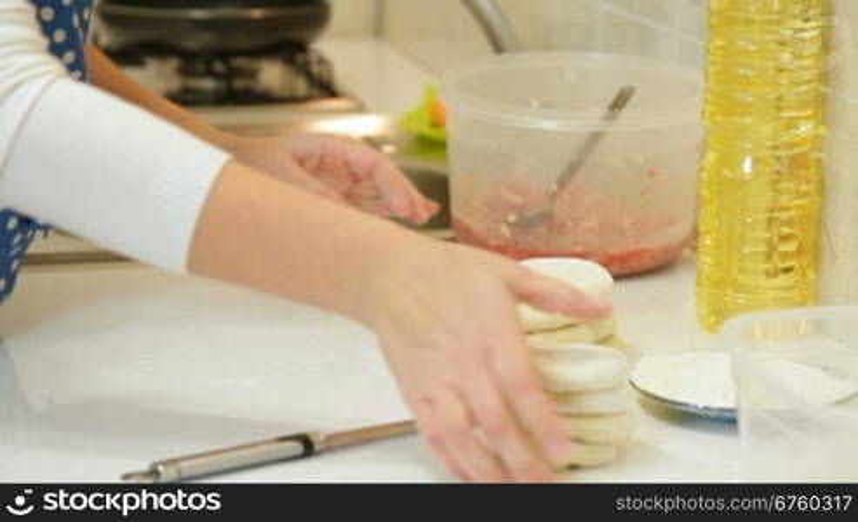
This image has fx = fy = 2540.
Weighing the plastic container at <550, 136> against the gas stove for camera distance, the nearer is the plastic container.
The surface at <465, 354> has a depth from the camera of 1.6 m.
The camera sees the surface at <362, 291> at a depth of 1.6 m.
